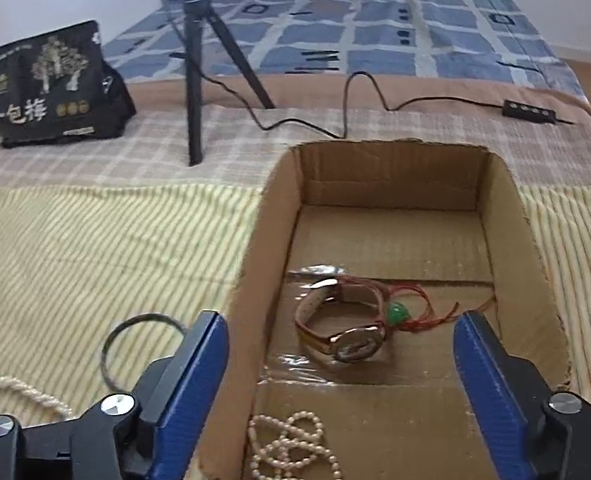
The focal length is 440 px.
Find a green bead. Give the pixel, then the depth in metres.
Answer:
(396, 315), 0.279 metres

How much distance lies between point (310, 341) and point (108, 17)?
39.48 inches

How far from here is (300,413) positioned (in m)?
0.238

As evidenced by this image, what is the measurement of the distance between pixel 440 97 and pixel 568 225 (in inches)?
9.89

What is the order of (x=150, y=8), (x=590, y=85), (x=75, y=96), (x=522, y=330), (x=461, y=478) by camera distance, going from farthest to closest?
(x=590, y=85) > (x=150, y=8) > (x=75, y=96) > (x=522, y=330) > (x=461, y=478)

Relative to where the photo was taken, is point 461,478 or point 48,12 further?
point 48,12

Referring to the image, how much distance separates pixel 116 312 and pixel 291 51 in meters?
0.556

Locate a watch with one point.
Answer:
(343, 326)

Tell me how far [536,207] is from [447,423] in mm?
216

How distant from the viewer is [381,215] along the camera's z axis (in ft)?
1.154

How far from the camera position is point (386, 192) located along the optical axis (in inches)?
13.75

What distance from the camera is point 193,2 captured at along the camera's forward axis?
0.398 metres

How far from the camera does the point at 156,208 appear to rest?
39.8 cm

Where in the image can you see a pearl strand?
(297,464)

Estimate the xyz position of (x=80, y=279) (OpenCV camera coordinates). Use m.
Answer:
(-0.185, 0.037, 0.343)

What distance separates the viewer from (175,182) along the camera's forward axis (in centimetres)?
42.2

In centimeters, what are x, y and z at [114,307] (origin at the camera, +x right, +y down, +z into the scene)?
(-14.2, 5.4, 31.8)

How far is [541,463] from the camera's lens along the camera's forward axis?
6.1cm

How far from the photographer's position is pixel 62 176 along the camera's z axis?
18.20 inches

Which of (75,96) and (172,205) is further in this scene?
(75,96)
